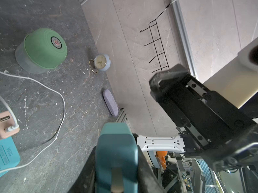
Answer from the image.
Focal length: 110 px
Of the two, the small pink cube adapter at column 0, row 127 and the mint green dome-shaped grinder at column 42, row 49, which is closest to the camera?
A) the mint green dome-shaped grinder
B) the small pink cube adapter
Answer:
B
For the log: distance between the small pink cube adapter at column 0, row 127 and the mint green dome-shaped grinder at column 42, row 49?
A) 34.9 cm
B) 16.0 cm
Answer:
B
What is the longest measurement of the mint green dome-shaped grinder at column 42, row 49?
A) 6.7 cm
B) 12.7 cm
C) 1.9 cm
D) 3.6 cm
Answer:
B
